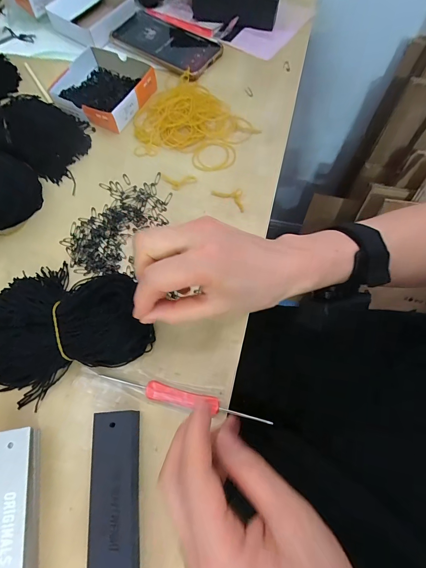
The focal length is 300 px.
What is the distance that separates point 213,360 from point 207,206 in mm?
176

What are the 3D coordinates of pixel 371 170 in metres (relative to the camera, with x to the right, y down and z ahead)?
(0.378, -0.271, 0.758)

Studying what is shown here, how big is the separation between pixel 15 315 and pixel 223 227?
19.9cm

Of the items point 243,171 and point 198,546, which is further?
point 243,171

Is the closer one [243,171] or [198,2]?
[243,171]

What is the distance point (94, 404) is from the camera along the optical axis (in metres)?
0.260

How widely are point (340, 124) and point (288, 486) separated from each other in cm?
88.4

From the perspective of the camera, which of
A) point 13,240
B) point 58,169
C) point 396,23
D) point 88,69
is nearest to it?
point 13,240

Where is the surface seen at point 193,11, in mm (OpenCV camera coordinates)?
(-34, -442, 506)

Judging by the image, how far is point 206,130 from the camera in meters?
0.392

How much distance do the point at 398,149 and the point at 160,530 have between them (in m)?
0.819

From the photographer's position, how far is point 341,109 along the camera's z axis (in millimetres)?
780

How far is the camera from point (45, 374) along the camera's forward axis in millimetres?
262

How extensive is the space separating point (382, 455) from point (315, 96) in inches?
28.20

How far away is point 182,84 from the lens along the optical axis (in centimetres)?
43.9

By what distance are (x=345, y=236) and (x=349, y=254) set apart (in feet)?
0.067

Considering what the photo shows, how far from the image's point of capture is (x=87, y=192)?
1.194 ft

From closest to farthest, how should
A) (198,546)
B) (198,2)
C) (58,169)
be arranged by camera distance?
1. (198,546)
2. (58,169)
3. (198,2)

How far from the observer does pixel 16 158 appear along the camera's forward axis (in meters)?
0.362

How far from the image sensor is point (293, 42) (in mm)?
453

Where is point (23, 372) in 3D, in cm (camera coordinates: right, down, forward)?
(-17.2, 8.0, 25.8)

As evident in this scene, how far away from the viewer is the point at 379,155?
28.49 inches

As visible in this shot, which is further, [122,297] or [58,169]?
[58,169]
